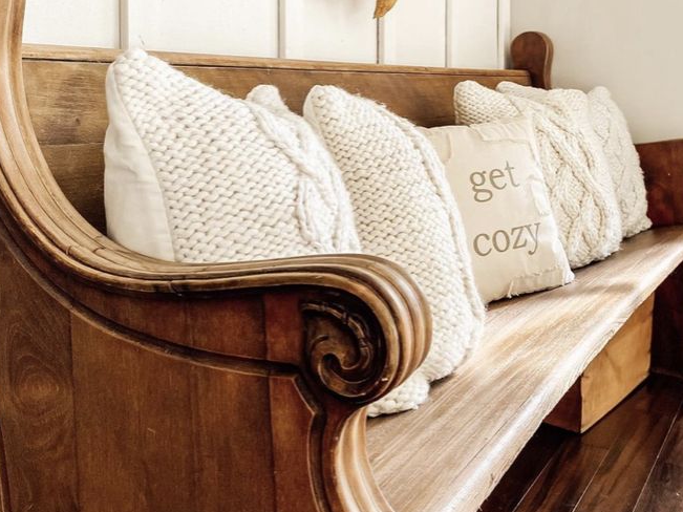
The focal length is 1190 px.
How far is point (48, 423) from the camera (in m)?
1.51
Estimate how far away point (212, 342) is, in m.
1.38
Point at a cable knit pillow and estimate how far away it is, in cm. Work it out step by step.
Pixel: (405, 222)
Endpoints: (336, 87), (455, 364)
Size in pixels = √((455 − 336)² + (364 − 87)²) = 301 px
Physical size ≈ 45.5 cm
Depth = focal length × physical size ÷ size in pixels = 1190 × 45.5 ÷ 301 = 179.9 cm
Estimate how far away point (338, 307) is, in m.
1.31
